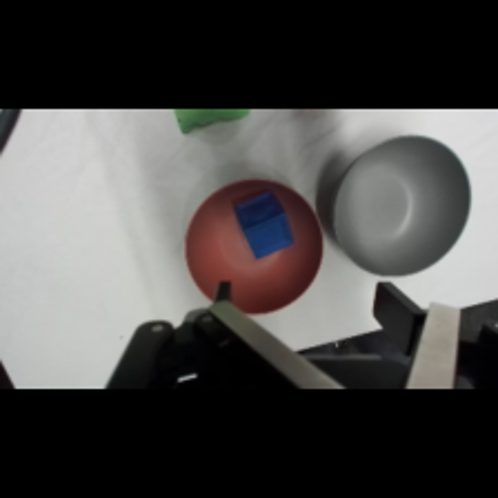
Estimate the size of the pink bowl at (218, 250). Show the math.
True size ≈ 17.2 cm
Edge pixels: (187, 246), (321, 246)
Apparent size = 321 − 187 = 134 px
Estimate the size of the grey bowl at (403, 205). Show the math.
True size ≈ 17.0 cm
Edge pixels: (373, 149), (430, 262)
Apparent size = √((430 − 373)² + (262 − 149)²) = 127 px
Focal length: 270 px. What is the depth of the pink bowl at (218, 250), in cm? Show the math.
Depth = focal length × true size / apparent size = 270 × 17.2 / 134 = 34.7 cm
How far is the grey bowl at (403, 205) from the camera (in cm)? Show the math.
Depth = focal length × true size / apparent size = 270 × 17.0 / 127 = 36.1 cm
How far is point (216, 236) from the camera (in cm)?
37.9
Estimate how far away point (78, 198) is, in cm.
36.6
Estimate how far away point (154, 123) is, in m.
0.350
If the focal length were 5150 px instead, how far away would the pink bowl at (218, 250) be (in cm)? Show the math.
Depth = focal length × true size / apparent size = 5150 × 17.2 / 134 = 661.0 cm
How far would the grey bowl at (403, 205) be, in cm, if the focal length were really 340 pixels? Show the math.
Depth = focal length × true size / apparent size = 340 × 17.0 / 127 = 45.5 cm
